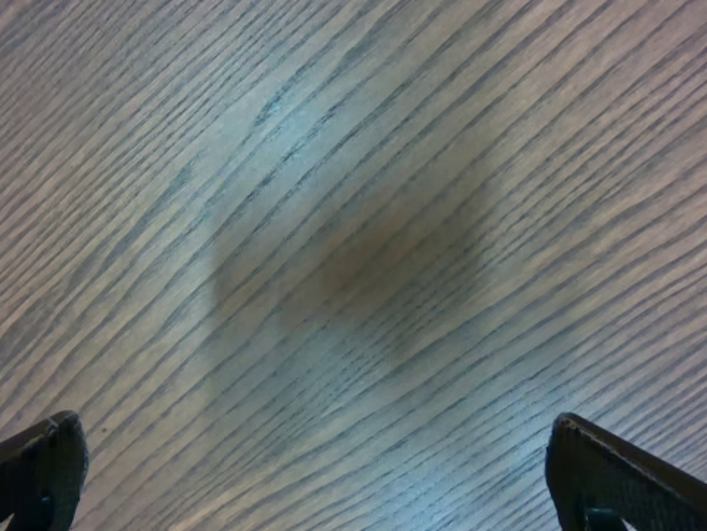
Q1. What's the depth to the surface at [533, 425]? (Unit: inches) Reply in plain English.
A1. The surface at [533, 425] has a depth from the camera of 8.5 inches.

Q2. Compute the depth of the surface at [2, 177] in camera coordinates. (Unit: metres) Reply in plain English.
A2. From the viewpoint of this photo, the surface at [2, 177] is 0.192 metres away.

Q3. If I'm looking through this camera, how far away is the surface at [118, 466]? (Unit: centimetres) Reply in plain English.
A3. The camera sees the surface at [118, 466] at a depth of 21.4 centimetres.

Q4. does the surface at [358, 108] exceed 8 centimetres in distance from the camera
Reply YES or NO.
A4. YES

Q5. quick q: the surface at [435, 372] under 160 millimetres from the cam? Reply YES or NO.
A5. NO

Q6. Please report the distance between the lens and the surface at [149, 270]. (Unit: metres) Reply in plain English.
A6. The estimated depth of the surface at [149, 270] from the camera is 0.200 metres.

